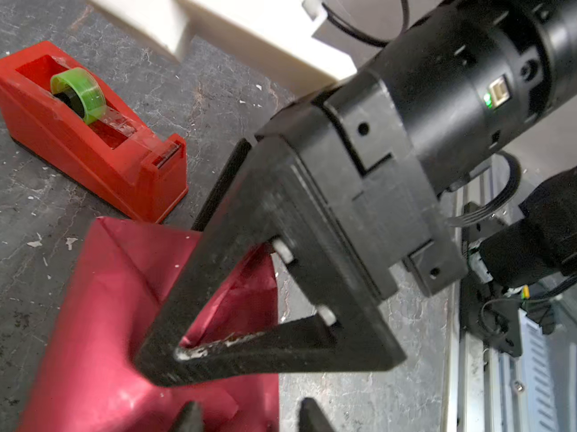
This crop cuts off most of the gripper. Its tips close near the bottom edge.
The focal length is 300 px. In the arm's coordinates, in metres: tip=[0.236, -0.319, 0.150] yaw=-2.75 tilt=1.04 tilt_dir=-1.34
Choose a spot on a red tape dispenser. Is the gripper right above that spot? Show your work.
Red tape dispenser: at (66, 116)
Spot straight below the gripper: (243, 423)
Error right in the image ≈ -0.120 m
Error up in the image ≈ 0.190 m
Image right, in the arm's axes = (cos(yaw), sin(yaw)) = (cos(-2.75), sin(-2.75)) = (-0.924, -0.382)
Image up, in the arm's axes = (-sin(yaw), cos(yaw)) = (0.382, -0.924)
Move = error right × image right + error up × image up = -0.120 × (-0.924, -0.382) + 0.190 × (0.382, -0.924) = (0.183, -0.130) m
New position = tip + move = (0.236, -0.319) + (0.183, -0.130) = (0.419, -0.449) m
Length of the move = √(0.183² + (-0.130)²) = 0.224 m
Lined up (within 0.02 m)? 0.224 ≥ 0.02, so no
